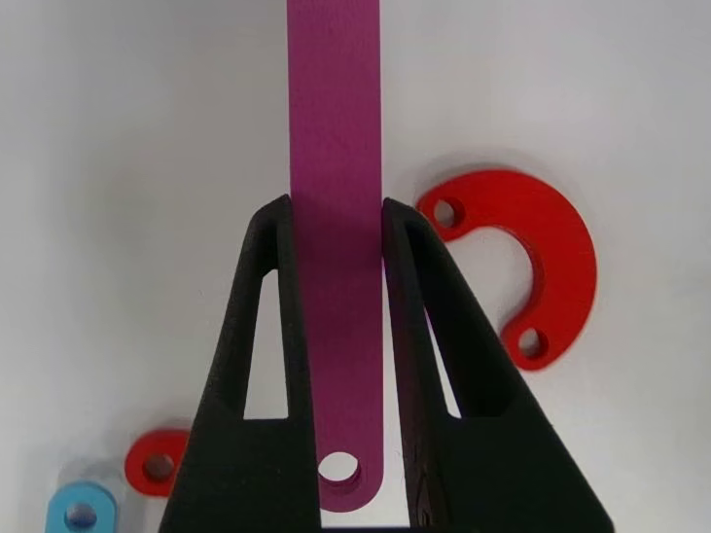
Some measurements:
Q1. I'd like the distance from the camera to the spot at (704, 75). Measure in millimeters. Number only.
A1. 224

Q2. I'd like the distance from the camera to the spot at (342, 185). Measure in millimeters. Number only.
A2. 125

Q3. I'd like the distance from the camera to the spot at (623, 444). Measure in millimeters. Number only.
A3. 223

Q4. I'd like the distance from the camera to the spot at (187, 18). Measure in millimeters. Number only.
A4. 192

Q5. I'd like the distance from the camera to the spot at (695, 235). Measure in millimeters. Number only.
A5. 225

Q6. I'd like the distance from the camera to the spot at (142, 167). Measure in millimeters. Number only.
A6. 191

